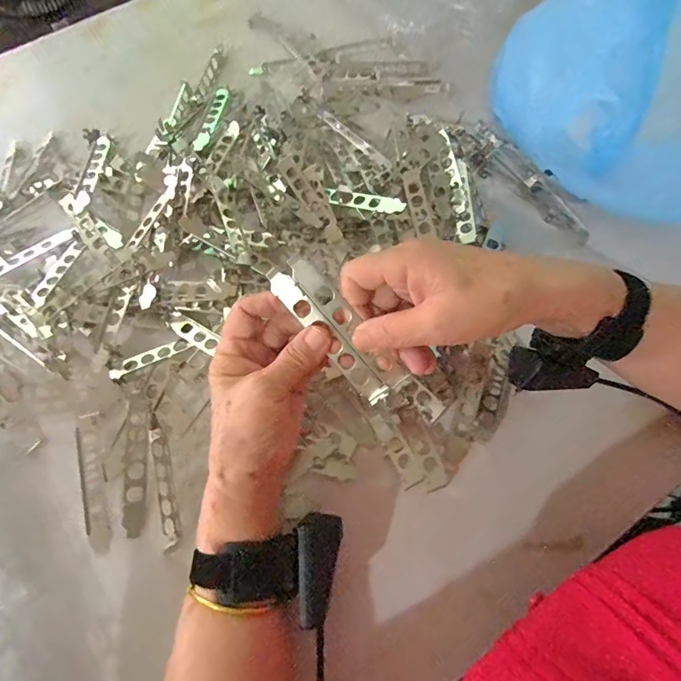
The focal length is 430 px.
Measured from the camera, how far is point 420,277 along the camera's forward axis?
0.27m

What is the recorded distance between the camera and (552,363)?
328 mm

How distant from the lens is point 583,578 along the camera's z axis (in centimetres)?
27.0

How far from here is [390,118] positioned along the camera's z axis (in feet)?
1.77

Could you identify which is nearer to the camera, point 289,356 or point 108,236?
point 289,356

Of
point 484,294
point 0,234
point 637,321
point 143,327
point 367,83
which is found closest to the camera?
point 484,294

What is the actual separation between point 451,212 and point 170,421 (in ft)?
1.17

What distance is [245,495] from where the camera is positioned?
11.47 inches

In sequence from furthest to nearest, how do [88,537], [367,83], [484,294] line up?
[367,83]
[88,537]
[484,294]

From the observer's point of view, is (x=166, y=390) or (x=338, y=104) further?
(x=338, y=104)

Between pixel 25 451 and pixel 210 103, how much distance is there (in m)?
0.44

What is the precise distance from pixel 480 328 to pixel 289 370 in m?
0.13

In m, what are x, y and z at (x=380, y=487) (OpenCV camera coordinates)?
(0.035, 0.128, 0.374)

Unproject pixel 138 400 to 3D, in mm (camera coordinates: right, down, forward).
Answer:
(-187, 55, 397)

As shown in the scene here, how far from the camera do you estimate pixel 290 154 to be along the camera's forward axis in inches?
19.26

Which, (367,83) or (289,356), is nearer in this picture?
(289,356)

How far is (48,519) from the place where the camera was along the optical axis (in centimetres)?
36.2

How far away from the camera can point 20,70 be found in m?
0.59

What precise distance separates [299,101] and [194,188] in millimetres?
171

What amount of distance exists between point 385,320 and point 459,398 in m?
0.15

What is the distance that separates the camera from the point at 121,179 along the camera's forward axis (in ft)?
1.62

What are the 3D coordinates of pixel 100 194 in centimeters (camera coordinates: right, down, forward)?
(-28.1, -17.0, 50.2)

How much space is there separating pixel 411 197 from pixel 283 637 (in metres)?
0.41
